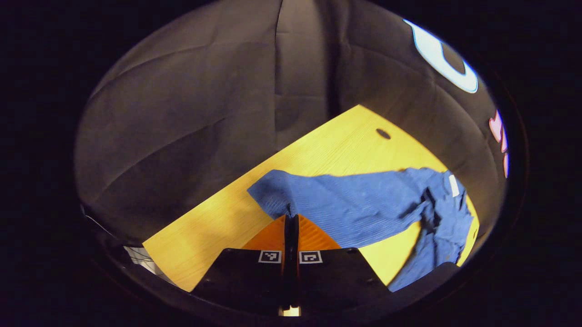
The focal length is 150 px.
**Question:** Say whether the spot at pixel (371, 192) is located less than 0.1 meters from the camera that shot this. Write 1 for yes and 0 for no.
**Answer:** 0

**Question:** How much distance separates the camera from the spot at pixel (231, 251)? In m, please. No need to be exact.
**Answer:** 0.07 meters

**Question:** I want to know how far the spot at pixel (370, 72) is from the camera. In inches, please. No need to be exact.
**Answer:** 12 inches

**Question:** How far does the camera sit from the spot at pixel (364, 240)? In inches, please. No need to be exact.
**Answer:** 6 inches

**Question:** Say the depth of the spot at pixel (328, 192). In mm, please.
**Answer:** 211 millimeters

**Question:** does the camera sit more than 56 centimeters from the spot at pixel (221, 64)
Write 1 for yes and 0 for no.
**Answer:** 0

